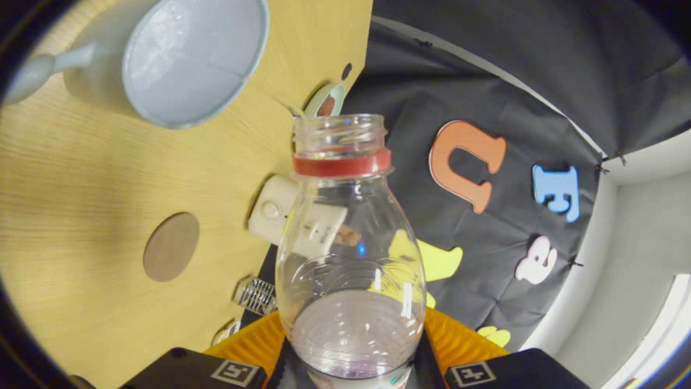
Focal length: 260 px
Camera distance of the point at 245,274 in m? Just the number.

0.680

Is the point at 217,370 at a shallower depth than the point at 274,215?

Yes

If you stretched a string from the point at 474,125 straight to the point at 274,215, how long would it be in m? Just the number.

0.822

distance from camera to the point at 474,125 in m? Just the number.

0.861

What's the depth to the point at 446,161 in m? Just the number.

0.850

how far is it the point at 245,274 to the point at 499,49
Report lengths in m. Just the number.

1.279

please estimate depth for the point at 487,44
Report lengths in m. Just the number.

0.703

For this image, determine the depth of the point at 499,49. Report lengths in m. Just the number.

0.701

